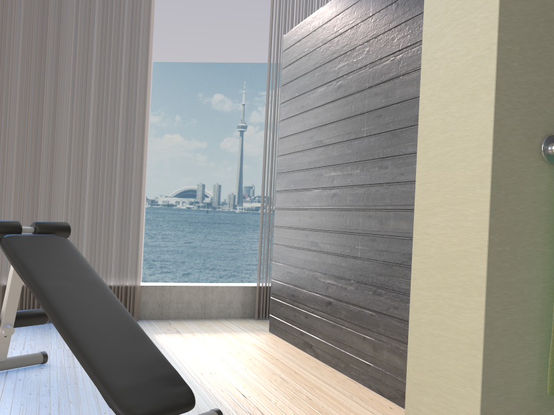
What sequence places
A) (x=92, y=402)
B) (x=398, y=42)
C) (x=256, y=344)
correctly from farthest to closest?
(x=256, y=344) > (x=398, y=42) > (x=92, y=402)

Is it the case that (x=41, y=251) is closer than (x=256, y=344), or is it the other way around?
(x=41, y=251)

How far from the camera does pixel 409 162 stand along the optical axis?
8.71ft

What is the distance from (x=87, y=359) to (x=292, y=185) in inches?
82.3

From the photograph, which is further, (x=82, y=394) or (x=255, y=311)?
(x=255, y=311)

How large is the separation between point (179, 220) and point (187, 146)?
4.36m

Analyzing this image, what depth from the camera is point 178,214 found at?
114 ft

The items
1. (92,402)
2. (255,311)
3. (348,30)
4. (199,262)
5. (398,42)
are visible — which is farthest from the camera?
(199,262)

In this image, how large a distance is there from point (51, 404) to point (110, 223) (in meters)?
1.97

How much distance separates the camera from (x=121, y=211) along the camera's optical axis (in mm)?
4285

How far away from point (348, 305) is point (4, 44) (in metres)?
2.91

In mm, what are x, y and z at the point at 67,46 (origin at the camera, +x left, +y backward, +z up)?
(1476, -4143, 1136)

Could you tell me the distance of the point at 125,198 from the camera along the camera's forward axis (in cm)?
430

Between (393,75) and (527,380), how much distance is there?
6.92 ft

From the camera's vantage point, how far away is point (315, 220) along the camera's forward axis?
356cm

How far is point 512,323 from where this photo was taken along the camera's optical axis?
2.99 feet

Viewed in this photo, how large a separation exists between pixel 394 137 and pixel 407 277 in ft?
2.19

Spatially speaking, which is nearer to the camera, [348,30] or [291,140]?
[348,30]

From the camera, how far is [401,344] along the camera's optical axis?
8.66 feet

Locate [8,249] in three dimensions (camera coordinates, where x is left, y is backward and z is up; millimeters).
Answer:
(1148, -2508, -181)

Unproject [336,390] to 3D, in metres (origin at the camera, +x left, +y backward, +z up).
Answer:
(-0.29, -2.82, -0.89)

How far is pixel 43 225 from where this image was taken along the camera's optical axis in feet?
9.12

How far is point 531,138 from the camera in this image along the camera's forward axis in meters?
0.92
